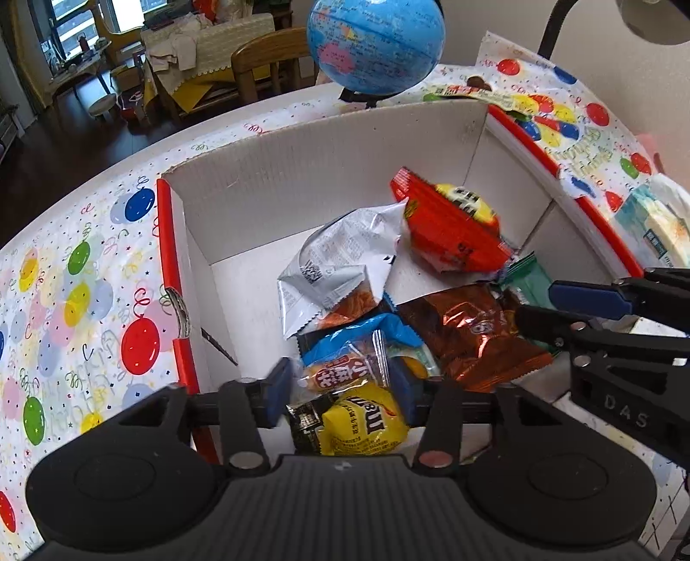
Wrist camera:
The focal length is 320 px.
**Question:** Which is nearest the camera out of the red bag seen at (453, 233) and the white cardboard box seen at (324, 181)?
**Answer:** the red bag

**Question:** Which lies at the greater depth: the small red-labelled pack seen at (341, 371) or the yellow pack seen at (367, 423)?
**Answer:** the small red-labelled pack

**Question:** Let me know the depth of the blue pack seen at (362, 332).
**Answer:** approximately 200 mm

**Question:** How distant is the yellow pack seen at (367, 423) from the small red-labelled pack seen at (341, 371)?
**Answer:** approximately 38 mm

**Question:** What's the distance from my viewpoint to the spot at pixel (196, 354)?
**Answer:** approximately 138 mm

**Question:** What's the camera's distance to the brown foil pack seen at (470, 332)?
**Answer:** approximately 192 mm

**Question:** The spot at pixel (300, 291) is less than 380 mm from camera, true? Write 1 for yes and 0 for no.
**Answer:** 1

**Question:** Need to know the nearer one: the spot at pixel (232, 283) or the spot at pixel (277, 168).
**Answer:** the spot at pixel (277, 168)

